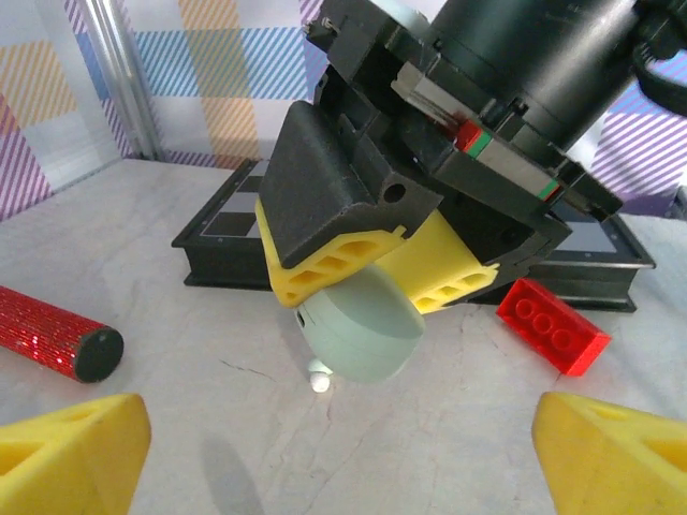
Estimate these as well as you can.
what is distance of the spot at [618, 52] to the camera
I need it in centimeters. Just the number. 10.0
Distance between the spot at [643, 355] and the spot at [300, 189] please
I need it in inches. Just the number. 10.6
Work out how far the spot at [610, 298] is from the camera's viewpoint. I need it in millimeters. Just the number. 307
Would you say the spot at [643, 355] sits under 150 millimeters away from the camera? no
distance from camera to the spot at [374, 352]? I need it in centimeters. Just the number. 14.6
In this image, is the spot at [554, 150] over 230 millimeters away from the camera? no
